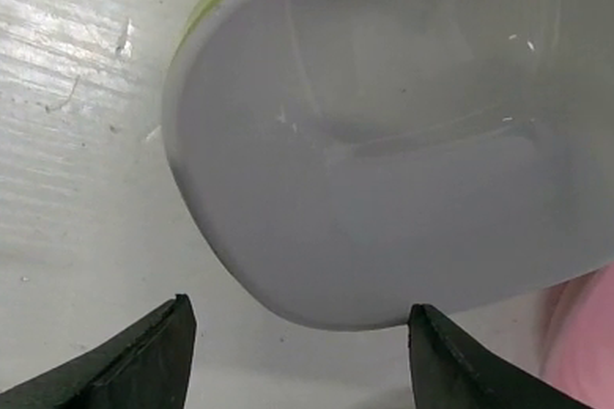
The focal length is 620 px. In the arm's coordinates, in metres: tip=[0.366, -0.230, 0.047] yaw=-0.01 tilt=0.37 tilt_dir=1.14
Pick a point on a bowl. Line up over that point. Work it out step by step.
Bowl: pixel (468, 79)
Going straight down, the gripper lands at: (286, 240)
Gap right in the picture: about 0.047 m
Gap up in the picture: about 0.046 m
Picture right, in the arm's axes = (cos(yaw), sin(yaw)) = (cos(-0.01), sin(-0.01)) = (1.000, -0.010)
Picture up, in the arm's axes = (-sin(yaw), cos(yaw)) = (0.010, 1.000)
Move = gap right * picture right + gap up * picture up = 0.047 * (1.000, -0.010) + 0.046 * (0.010, 1.000) = (0.047, 0.046) m
New position = tip + move = (0.366, -0.230) + (0.047, 0.046) = (0.413, -0.184) m
Distance to move = sqrt(0.047^2 + 0.046^2) = 0.066 m
Already lined up (within 0.02 m)? 0.066 >= 0.02, so no
